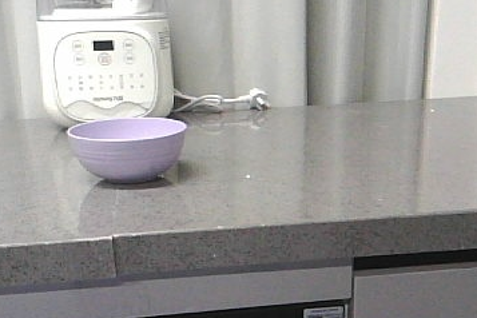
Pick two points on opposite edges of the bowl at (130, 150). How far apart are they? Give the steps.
Real span ≈ 11.7 cm
Opposite edges: (72, 150), (181, 150)
Span in the image = 181 − 72 = 109 px
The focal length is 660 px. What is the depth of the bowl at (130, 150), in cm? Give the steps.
Depth = focal length × real span ÷ span in the image = 660 × 11.7 ÷ 109 = 70.8 cm
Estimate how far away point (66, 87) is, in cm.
97.5
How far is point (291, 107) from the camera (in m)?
1.212
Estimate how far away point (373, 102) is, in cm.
123.4
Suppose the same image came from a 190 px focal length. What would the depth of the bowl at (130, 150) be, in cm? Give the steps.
Depth = focal length × real span ÷ span in the image = 190 × 11.7 ÷ 109 = 20.4 cm
